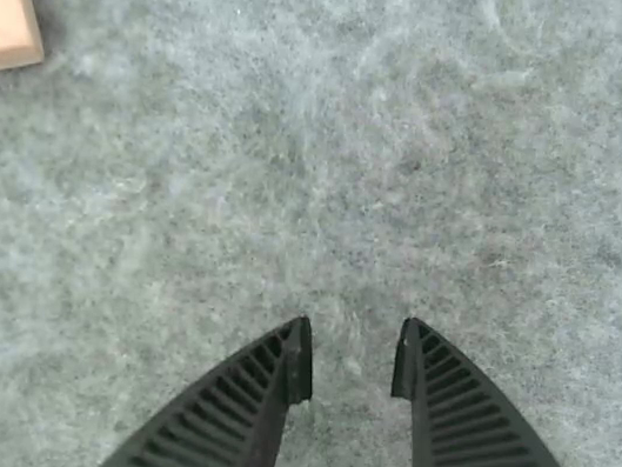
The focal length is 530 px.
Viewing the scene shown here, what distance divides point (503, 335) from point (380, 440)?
4.5 centimetres

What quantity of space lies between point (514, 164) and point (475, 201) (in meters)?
0.02

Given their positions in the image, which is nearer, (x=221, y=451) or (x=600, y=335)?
(x=221, y=451)

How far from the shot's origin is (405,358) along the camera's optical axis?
0.387ft

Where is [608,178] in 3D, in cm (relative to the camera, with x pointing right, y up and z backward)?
(8.9, 1.7, -15.8)

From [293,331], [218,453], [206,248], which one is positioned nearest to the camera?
[218,453]

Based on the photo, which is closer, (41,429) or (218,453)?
(218,453)

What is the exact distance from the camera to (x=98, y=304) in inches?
5.32

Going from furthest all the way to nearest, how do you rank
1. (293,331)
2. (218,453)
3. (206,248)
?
(206,248) > (293,331) > (218,453)

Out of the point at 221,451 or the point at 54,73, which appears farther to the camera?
the point at 54,73

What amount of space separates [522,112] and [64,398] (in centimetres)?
14.6

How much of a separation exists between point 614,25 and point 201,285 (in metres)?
0.15

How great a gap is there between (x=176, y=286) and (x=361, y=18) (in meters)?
0.09

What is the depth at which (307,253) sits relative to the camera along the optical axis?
144 millimetres

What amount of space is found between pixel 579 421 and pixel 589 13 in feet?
0.40

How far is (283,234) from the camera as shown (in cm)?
14.3

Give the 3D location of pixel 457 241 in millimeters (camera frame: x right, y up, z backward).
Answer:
(42, -2, -150)

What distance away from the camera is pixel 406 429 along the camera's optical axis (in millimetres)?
139

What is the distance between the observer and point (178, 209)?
5.55 inches

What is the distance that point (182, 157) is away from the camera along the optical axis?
14.3cm

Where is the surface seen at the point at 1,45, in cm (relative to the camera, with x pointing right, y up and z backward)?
(-7.4, 4.5, -13.1)

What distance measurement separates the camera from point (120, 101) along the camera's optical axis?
0.14m

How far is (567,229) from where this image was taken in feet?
0.51
